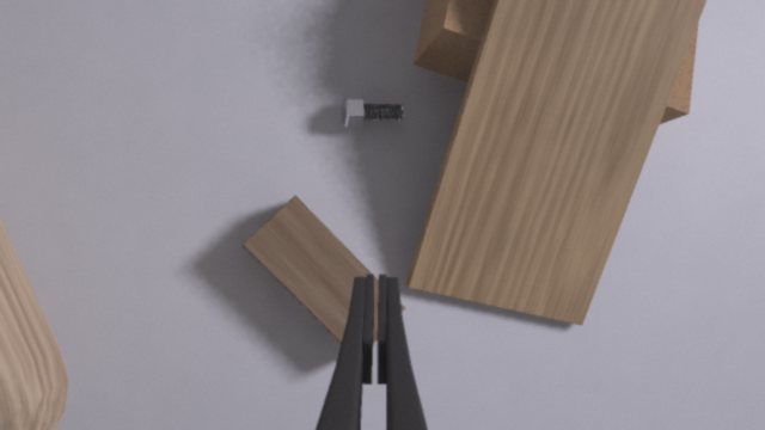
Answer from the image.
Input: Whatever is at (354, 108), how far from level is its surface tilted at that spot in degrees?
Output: 2
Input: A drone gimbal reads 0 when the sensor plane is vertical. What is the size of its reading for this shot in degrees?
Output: 73
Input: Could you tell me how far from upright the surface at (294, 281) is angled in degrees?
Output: 90
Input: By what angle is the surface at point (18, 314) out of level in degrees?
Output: 90
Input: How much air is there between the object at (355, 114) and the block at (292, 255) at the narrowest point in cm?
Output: 4.1
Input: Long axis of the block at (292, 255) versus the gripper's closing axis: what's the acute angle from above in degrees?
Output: 44
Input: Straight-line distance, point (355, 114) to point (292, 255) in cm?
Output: 6.8
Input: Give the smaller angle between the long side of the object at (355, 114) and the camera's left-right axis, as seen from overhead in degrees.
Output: 5
